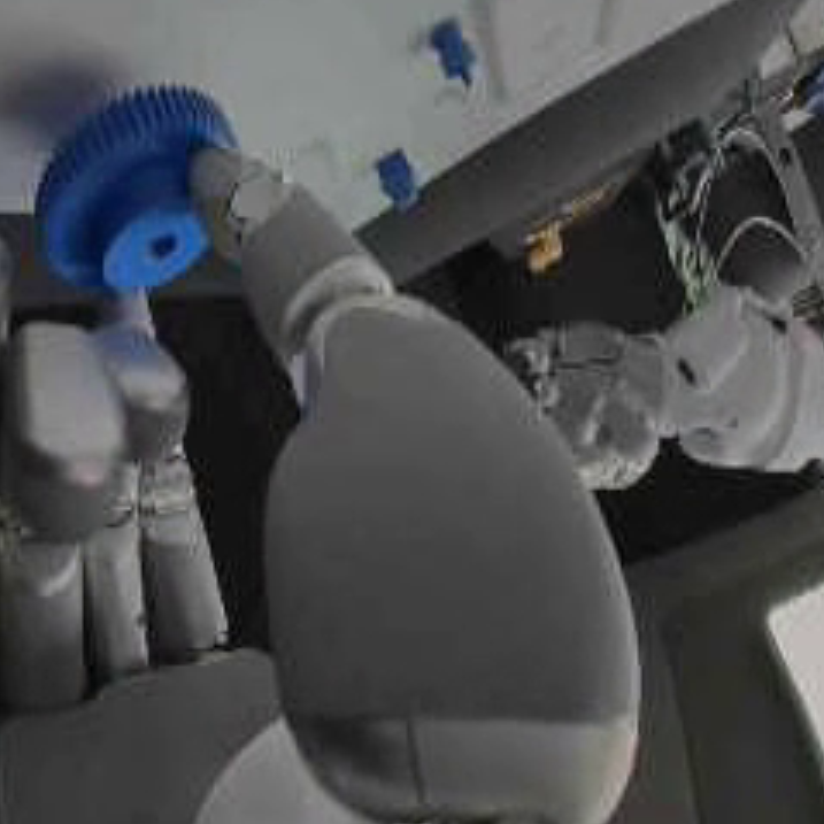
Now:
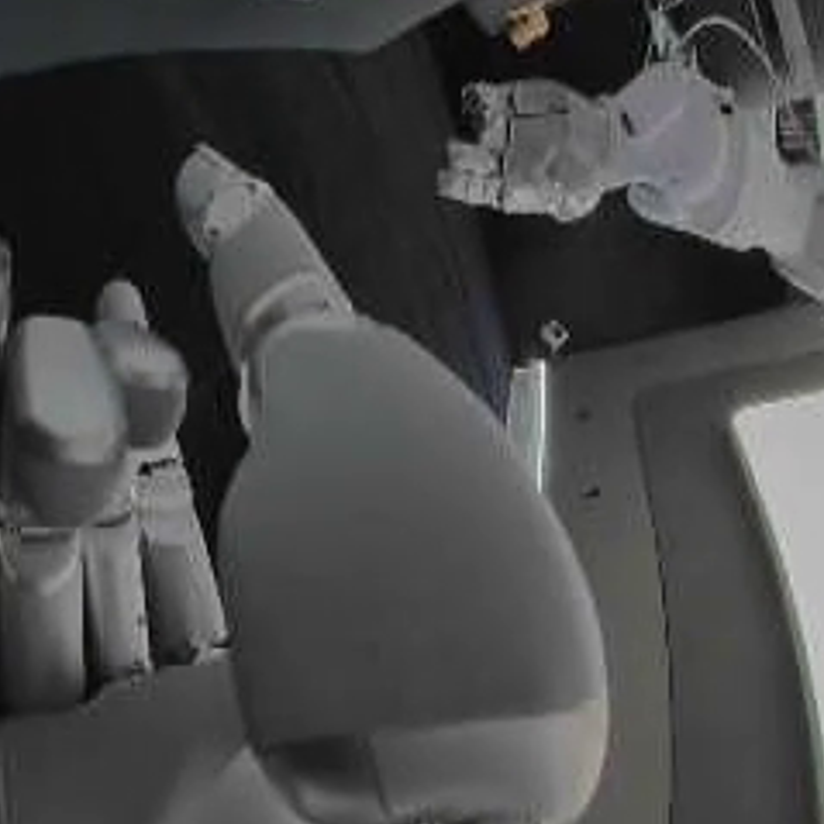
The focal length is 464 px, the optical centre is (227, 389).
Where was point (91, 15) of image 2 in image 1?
hidden
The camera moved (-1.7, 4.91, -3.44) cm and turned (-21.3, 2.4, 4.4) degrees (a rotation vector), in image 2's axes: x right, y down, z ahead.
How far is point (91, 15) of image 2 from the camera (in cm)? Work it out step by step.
In image 1: hidden, so can't triangulate
Estimated depth ≈ 22.5 cm
